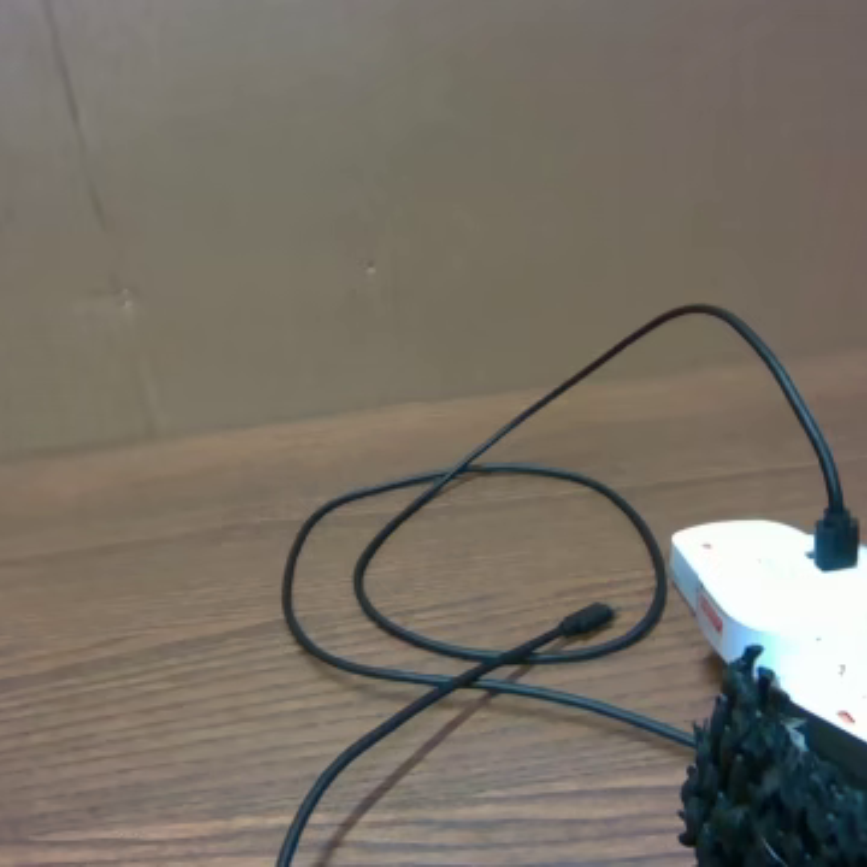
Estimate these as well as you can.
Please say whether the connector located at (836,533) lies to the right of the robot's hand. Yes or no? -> Yes
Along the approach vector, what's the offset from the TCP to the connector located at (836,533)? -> Roughly 0.170 m.
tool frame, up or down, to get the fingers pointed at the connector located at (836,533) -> Down.
